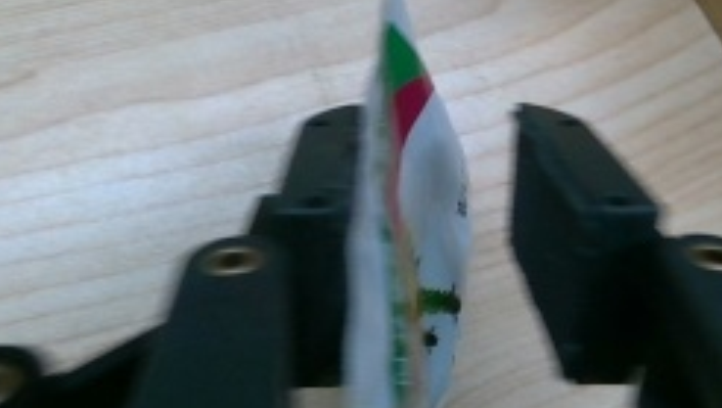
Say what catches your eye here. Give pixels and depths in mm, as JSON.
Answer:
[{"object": "tea sachet", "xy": [406, 250], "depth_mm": 90}]

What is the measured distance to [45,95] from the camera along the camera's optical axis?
6.33 inches

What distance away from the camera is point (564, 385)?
143 millimetres

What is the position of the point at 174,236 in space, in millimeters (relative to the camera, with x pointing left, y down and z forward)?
(43, 7, 150)

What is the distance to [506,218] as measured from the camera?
0.515ft

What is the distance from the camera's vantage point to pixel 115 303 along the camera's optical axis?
0.471 ft

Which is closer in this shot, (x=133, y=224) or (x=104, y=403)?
(x=104, y=403)

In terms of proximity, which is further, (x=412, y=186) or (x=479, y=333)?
(x=479, y=333)

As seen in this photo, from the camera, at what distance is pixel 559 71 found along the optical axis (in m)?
0.17

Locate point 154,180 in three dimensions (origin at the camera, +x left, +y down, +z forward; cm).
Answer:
(4.9, -0.6, 15.5)

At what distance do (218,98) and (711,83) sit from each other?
0.14 m

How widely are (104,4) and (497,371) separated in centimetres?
13.8

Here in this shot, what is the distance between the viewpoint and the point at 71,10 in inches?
6.73

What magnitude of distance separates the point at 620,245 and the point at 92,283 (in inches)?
4.48

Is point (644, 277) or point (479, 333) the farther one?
point (479, 333)

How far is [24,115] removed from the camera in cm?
15.9

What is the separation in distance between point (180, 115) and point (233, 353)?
111 millimetres

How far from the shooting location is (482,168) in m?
0.16
